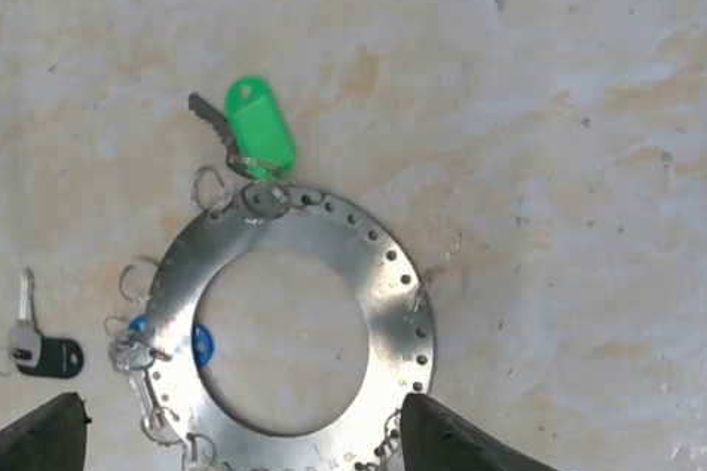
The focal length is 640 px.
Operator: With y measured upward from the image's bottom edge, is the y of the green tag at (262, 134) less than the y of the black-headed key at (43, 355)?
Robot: no
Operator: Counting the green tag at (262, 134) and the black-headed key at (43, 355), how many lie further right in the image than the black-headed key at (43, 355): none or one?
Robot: one
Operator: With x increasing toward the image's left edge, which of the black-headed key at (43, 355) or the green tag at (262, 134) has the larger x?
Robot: the black-headed key
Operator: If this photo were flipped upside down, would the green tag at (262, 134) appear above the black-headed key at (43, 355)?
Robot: no
